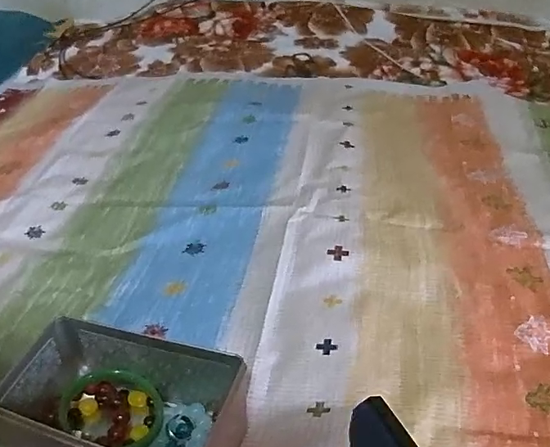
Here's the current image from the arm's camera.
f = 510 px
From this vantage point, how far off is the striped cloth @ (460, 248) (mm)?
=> 481
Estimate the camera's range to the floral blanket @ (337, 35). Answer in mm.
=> 989
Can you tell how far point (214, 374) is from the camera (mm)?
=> 309
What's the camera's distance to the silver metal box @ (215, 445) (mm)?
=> 258
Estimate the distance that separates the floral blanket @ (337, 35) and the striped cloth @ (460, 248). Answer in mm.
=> 652
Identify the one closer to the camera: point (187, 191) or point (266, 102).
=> point (187, 191)
